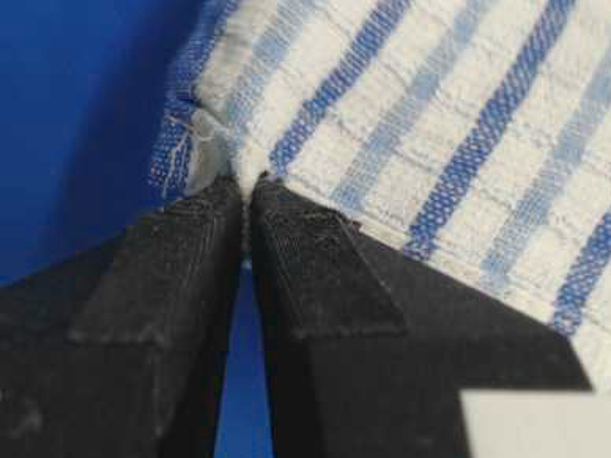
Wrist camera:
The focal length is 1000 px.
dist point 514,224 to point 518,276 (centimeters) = 0.9
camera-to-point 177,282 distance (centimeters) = 10.5
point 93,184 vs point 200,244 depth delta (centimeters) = 5.0
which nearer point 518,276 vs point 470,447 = point 470,447
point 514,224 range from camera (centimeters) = 17.1
